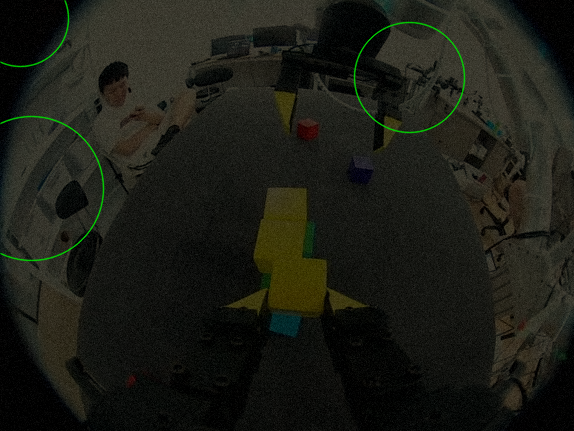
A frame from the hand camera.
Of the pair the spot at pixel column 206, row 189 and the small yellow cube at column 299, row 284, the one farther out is the spot at pixel column 206, row 189.
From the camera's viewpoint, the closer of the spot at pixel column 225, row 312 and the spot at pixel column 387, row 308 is the spot at pixel column 225, row 312.
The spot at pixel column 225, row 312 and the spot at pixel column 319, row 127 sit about 15.7 inches from each other.
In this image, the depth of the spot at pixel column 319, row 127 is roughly 14.9 inches.
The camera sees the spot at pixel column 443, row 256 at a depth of 8.3 inches.
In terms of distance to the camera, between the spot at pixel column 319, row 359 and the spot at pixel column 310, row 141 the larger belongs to the spot at pixel column 310, row 141.
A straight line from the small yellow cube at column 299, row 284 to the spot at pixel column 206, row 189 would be 9.1 inches long.
